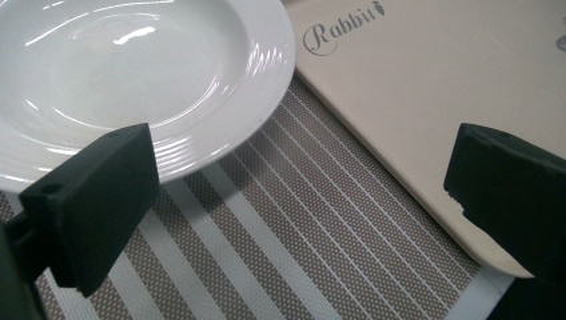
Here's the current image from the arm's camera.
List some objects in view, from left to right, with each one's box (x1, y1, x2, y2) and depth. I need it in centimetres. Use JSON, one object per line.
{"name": "white ceramic plate", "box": [0, 0, 295, 192], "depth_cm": 20.1}
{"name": "striped woven placemat", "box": [36, 79, 479, 319], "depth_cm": 16.9}
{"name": "beige cutting board", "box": [284, 0, 566, 277], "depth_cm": 23.3}

